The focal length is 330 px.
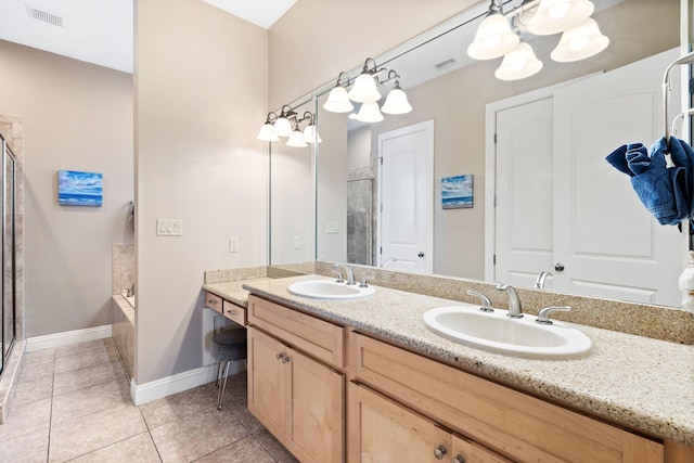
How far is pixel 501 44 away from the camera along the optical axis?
131 centimetres

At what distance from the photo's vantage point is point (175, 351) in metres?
2.33

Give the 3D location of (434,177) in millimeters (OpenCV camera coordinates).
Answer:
(443, -275, 1670)

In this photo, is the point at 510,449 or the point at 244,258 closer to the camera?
the point at 510,449

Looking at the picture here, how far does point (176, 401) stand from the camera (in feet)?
7.27

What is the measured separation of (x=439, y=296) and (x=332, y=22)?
1852mm

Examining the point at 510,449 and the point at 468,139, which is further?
the point at 468,139

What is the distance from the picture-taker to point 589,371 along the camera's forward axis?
0.77m

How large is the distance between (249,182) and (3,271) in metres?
2.02

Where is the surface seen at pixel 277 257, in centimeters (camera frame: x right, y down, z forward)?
(-58, 21, 271)

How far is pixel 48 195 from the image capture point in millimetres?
3090

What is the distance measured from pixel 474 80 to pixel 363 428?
1521 millimetres

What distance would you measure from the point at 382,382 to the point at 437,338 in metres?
0.27

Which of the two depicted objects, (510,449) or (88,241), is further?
(88,241)

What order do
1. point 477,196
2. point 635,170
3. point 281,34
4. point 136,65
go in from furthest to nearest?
point 281,34
point 136,65
point 477,196
point 635,170

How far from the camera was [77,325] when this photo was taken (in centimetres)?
327

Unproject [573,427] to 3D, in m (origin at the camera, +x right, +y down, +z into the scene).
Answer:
(0.47, 0.41, 0.69)

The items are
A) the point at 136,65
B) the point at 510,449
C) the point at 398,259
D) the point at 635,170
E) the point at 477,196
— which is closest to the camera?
the point at 510,449

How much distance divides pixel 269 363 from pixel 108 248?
108 inches

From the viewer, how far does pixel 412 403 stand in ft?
3.30

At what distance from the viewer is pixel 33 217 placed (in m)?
3.01

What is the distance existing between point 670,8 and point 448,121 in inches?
31.4

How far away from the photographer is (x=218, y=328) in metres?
2.51
